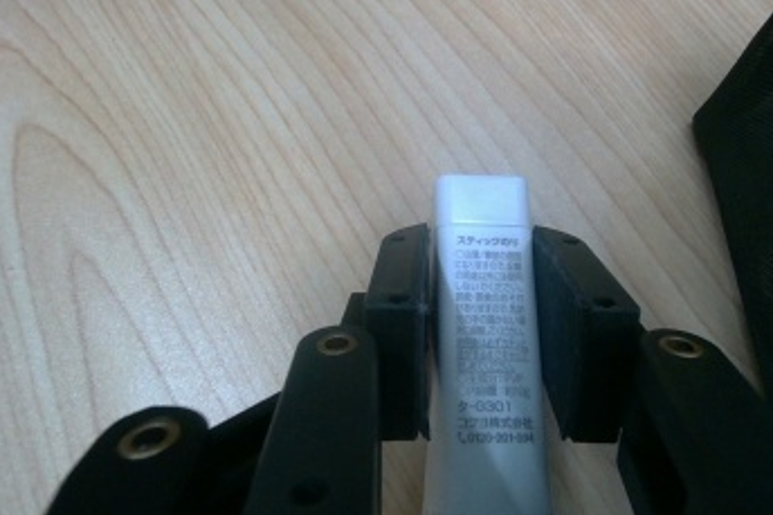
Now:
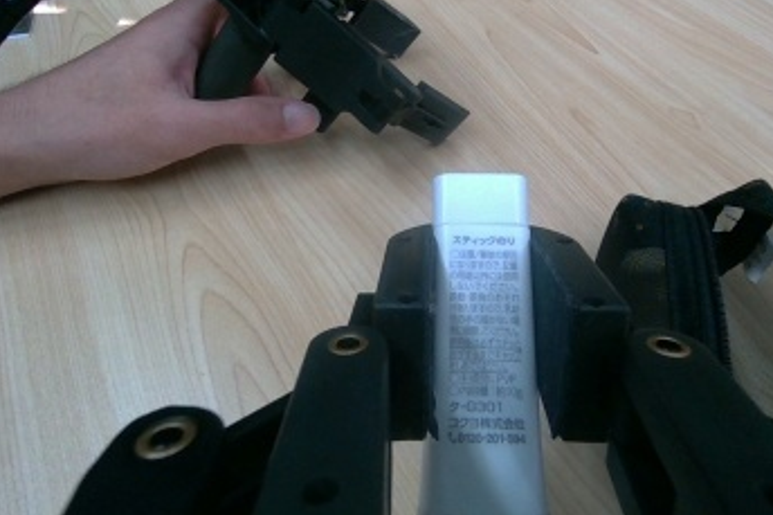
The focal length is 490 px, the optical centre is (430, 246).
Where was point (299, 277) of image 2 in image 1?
[193, 105]
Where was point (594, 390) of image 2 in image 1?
on the gripper
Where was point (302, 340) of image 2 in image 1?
[193, 213]
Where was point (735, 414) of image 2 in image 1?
on the gripper
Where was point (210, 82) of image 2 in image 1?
out of view
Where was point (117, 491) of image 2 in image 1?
on the gripper
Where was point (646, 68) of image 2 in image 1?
out of view
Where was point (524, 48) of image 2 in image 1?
out of view
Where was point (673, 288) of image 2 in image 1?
moved
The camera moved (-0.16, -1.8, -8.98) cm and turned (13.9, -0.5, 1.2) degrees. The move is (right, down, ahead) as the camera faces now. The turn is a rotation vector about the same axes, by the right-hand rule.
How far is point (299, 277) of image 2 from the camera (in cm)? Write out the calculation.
In image 1: (193, 105)
Lens distortion: small
Corrected for the turn = (193, 105) rotated by (-13.9, 0.5, -1.2) degrees = (205, 233)
Shift in x = 205 − 299 = -94 px
Pixels from centre = 205 − 430 = -225 px
Depth = (focal length × move right − pixels from centre × move ahead) / shift = (490 × (-0.16) − (-225) × (-8.98)) / (-94) = (-78.4 − 2020.5) / (-94) = -2098.9 / (-94) = 22.3 cm
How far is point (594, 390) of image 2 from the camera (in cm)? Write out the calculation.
In image 1: it moves with the camera, so can't triangulate
Estimated depth ≈ 7.7 cm
